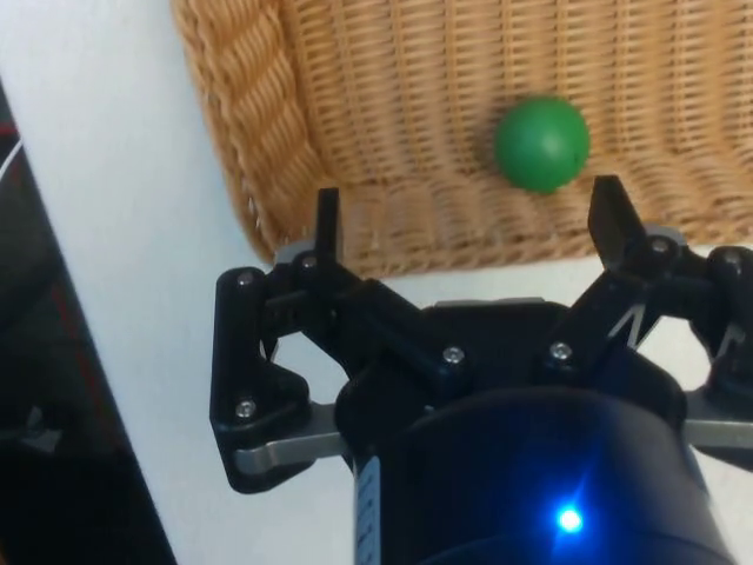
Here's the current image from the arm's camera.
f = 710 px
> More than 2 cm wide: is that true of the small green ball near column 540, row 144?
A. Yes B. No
A
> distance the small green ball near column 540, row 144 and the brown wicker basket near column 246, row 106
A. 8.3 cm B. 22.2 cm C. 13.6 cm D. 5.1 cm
C
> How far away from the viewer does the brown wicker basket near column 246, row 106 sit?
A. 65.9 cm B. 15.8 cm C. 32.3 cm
C
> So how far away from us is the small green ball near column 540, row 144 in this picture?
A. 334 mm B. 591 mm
A
